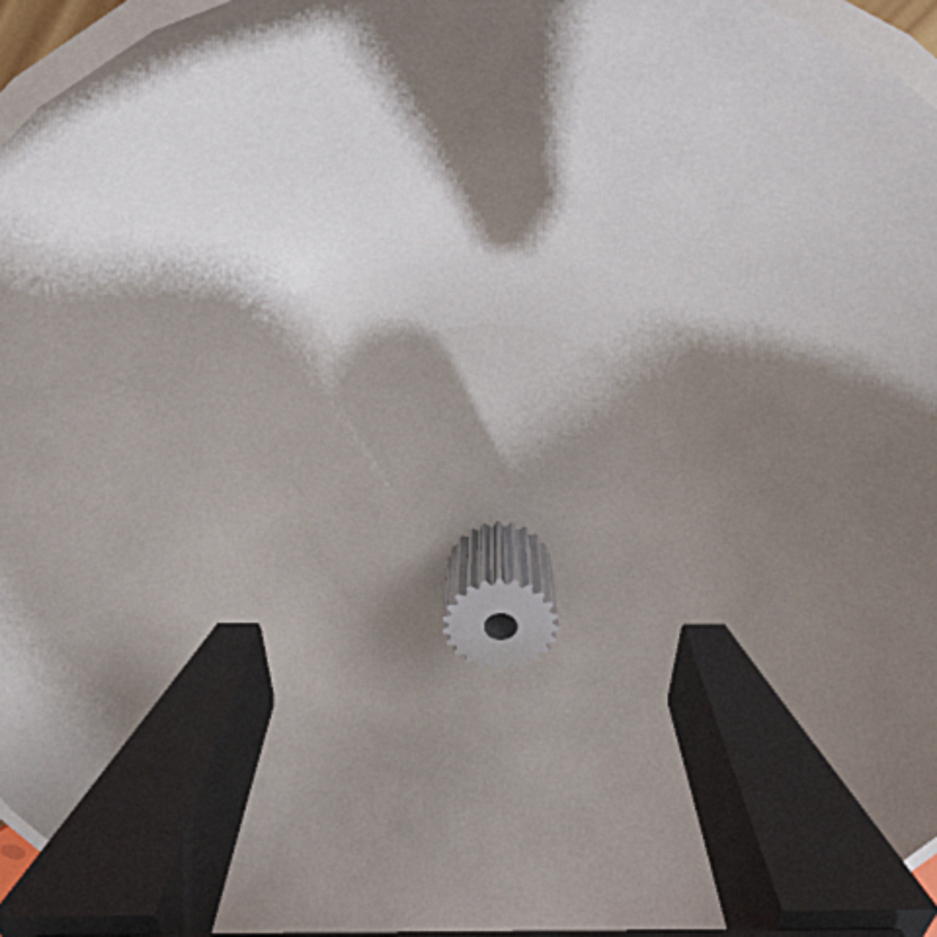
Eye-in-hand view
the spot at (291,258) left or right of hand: Left
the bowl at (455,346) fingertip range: 50 mm
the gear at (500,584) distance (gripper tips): 15 mm
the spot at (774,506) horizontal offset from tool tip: Right: 53 mm
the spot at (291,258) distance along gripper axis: 29 mm
